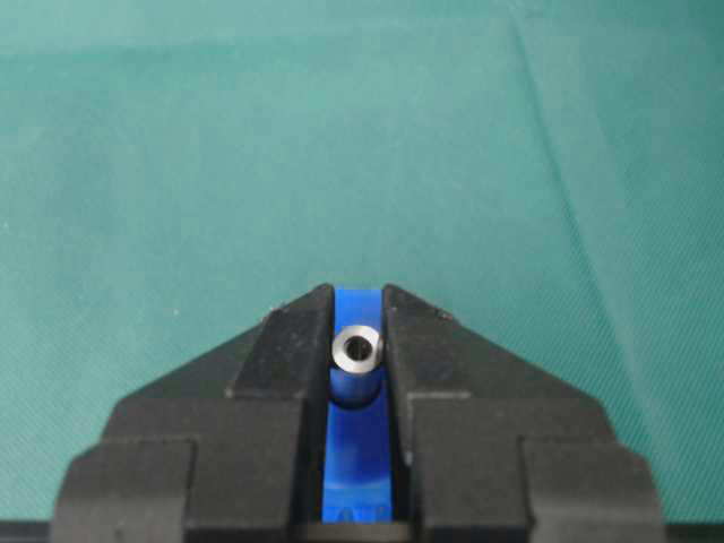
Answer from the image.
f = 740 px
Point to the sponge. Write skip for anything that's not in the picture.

skip

